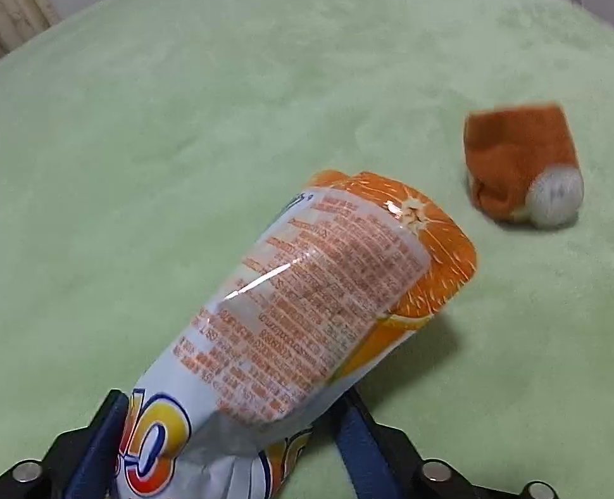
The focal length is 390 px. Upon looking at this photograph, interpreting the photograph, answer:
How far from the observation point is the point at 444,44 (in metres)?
0.263

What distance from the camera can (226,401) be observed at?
3.00 inches

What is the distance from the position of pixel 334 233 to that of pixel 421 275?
0.022 meters

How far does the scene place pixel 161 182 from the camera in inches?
8.19

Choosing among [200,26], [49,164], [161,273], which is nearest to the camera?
[161,273]

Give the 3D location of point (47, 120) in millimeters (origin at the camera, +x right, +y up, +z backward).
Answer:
(-269, 151, -337)

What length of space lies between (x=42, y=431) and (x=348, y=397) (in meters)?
0.125

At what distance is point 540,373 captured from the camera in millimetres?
109

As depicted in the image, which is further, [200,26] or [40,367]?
[200,26]

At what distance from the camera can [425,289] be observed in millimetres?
88

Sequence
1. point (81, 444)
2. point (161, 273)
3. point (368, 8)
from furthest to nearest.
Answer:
1. point (368, 8)
2. point (161, 273)
3. point (81, 444)

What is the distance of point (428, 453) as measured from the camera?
100 millimetres

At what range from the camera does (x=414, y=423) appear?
107mm

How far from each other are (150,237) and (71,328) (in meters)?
0.059

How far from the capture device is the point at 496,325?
0.123 meters

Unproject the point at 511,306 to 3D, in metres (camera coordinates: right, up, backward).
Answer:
(0.075, -0.018, -0.126)

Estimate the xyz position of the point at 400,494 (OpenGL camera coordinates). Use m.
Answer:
(0.022, -0.049, -0.067)

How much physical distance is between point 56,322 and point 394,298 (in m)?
0.157

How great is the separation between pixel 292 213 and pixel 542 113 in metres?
0.115

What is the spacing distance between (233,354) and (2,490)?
5.8 cm

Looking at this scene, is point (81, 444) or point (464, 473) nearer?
point (81, 444)

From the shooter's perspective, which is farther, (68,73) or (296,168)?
(68,73)

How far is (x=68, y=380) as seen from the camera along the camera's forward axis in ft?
0.440
